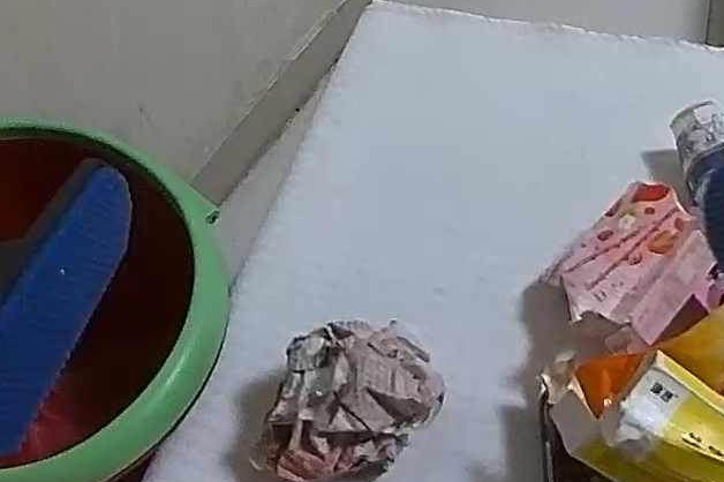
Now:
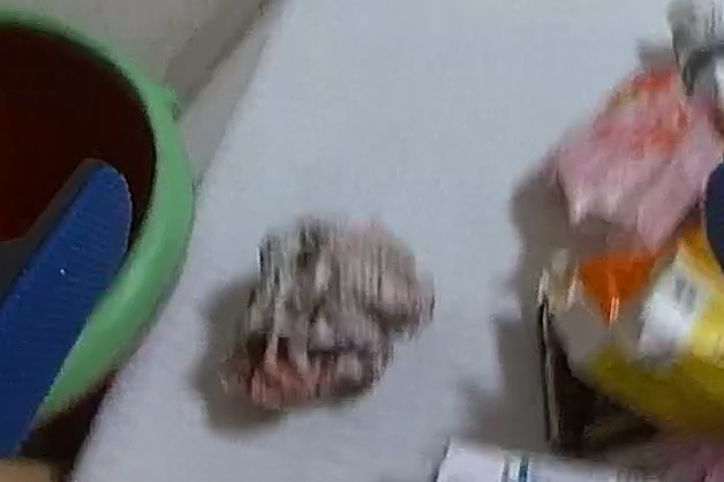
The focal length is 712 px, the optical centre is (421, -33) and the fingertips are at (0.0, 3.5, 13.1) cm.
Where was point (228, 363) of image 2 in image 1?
[257, 447]
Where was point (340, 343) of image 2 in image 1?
[358, 430]
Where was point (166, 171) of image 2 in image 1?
[203, 270]
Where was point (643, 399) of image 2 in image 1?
out of view
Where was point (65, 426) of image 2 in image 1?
out of view
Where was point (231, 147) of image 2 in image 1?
[263, 253]
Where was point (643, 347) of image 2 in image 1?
[627, 440]
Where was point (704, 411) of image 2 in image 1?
out of view
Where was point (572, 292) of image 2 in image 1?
[570, 389]
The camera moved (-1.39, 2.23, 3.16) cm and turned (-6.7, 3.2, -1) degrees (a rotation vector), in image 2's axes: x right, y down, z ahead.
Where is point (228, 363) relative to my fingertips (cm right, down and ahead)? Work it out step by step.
Same point in image 1: (257, 447)
Lens distortion: too large to triangulate
Estimated depth ≈ 23.6 cm
Right of the camera ≈ -7.4 cm
Down from the camera ≈ 15.3 cm
Offset = (right, down, depth) − fingertips = (-7.4, 15.3, 23.6) − (0.0, 3.5, 13.1) = (-7.4, 11.8, 10.5) cm
Is that point where the fingertips would close? no
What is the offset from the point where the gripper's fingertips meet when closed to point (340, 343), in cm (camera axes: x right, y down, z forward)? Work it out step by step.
Same point in image 1: (358, 430)
Lens distortion: too large to triangulate
Estimated depth ≈ 22.8 cm
Right of the camera ≈ -2.9 cm
Down from the camera ≈ 13.5 cm
Offset = (right, down, depth) − fingertips = (-2.9, 13.5, 22.8) − (0.0, 3.5, 13.1) = (-2.9, 10.0, 9.7) cm
Is that point where the fingertips would close? no
